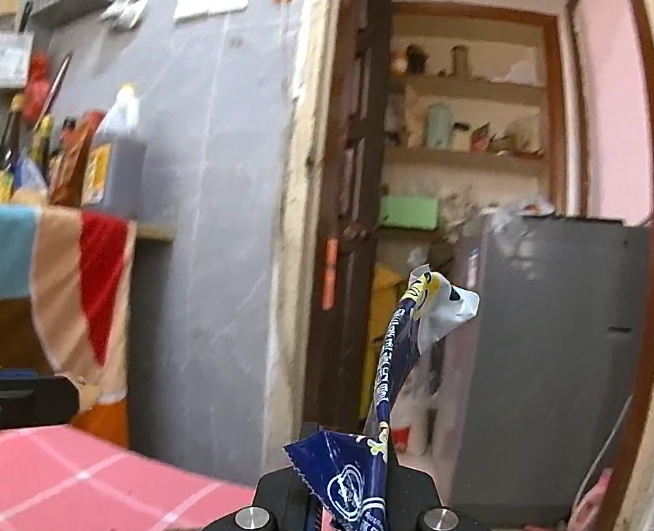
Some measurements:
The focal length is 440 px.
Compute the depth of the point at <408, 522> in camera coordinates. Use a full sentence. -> The point at <408, 522> appears at a camera distance of 71 mm.
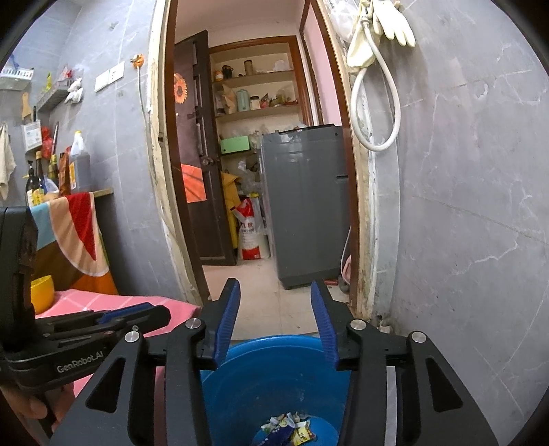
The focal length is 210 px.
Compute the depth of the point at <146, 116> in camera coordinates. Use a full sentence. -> The point at <146, 116> appears at a camera distance of 576 mm.
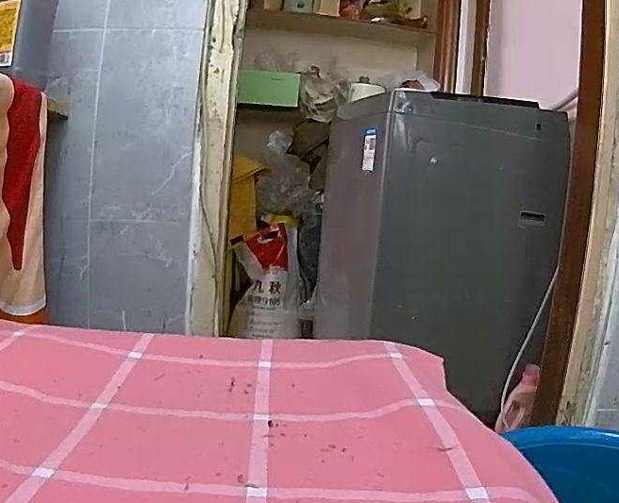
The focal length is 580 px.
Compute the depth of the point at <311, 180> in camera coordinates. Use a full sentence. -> The point at <311, 180> appears at a camera distance of 1762 mm.
